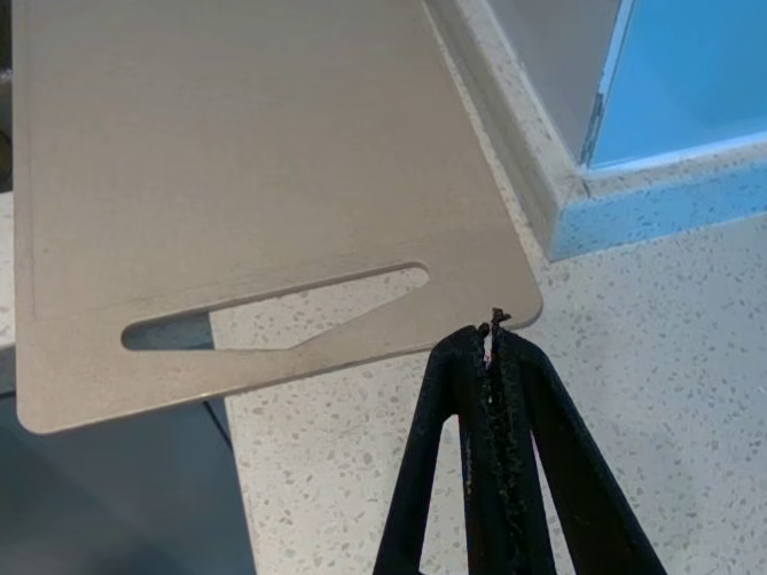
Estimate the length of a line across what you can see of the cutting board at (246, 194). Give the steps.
Real size ≈ 25.3 cm
Edges: (15, 198), (497, 191)
Size in the image = √((497 − 15)² + (198 − 191)²) = 482 px
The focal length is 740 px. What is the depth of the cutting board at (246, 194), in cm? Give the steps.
Distance from the camera = focal length × real size ÷ size in the image = 740 × 25.3 ÷ 482 = 38.8 cm
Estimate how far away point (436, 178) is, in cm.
39.3
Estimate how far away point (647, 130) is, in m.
0.329
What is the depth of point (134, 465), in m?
0.506
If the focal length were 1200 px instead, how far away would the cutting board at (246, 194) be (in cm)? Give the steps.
Distance from the camera = focal length × real size ÷ size in the image = 1200 × 25.3 ÷ 482 = 63.0 cm
